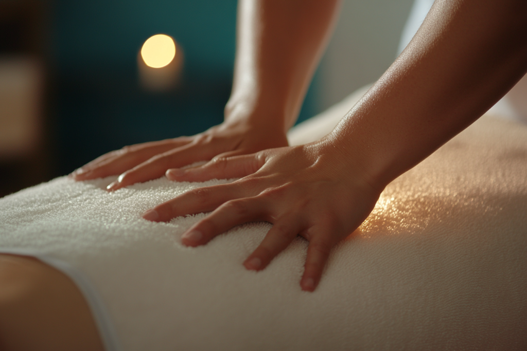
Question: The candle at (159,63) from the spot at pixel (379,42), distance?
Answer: ~378 mm.

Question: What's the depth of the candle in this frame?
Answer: ~990 mm.

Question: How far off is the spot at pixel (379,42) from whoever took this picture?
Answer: ~886 mm.

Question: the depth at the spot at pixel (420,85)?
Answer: ~304 mm.

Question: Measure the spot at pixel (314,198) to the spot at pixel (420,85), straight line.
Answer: ~84 mm.

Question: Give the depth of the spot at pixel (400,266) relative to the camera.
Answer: ~290 mm.

